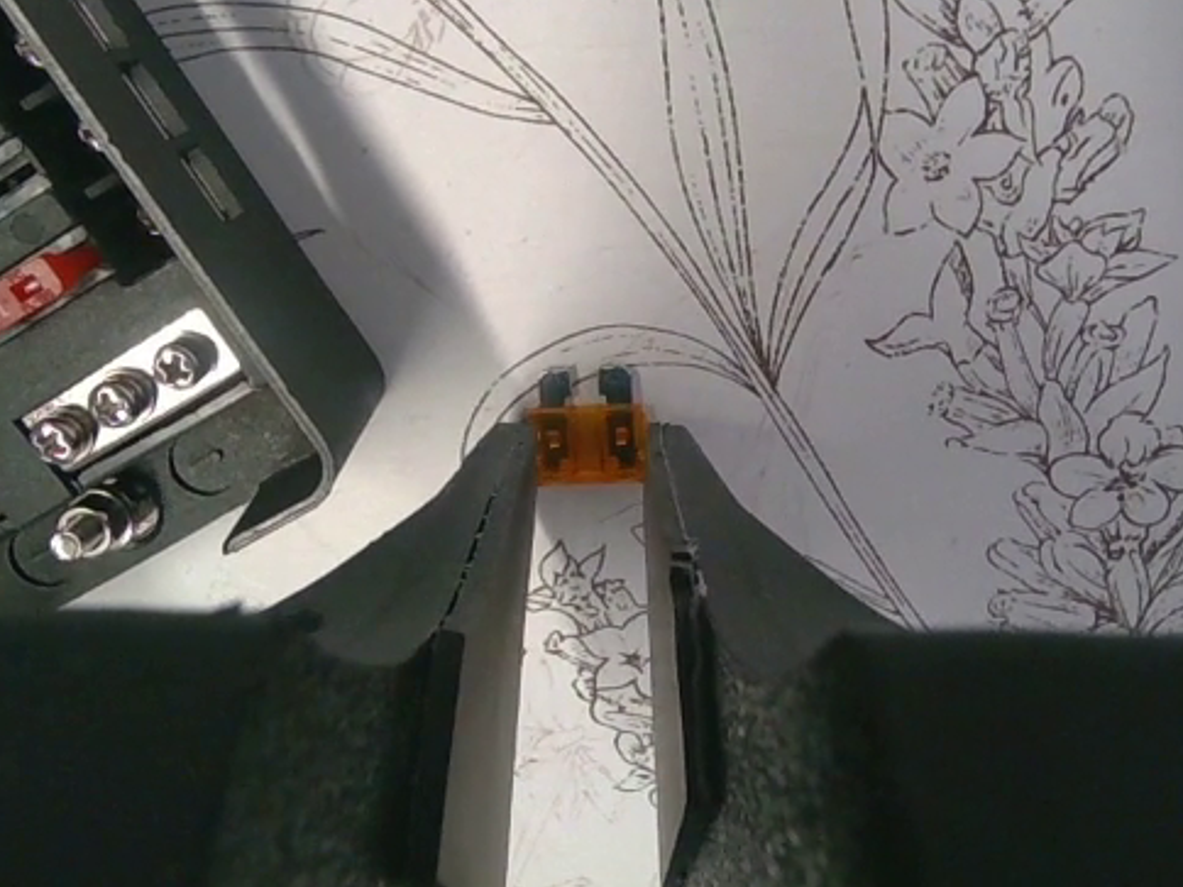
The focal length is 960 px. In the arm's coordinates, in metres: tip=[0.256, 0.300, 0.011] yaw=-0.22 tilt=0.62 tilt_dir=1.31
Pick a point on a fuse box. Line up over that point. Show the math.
Fuse box: pixel (84, 355)
Where the gripper would land: (562, 445)
Error right in the picture ≈ -0.061 m
Error up in the picture ≈ 0.021 m
Picture right, in the arm's axes = (cos(yaw), sin(yaw)) = (cos(-0.22), sin(-0.22)) = (0.976, -0.218)
Picture up, in the arm's axes = (-sin(yaw), cos(yaw)) = (0.218, 0.976)
Move = error right · picture right + error up · picture up = -0.061 · (0.976, -0.218) + 0.021 · (0.218, 0.976) = (-0.055, 0.034) m
New position = tip + move = (0.256, 0.300) + (-0.055, 0.034) = (0.201, 0.334) m
Length of the move = √((-0.055)² + 0.034²) = 0.065 m
Lined up already (within 0.02 m)? 0.065 ≥ 0.02, so no
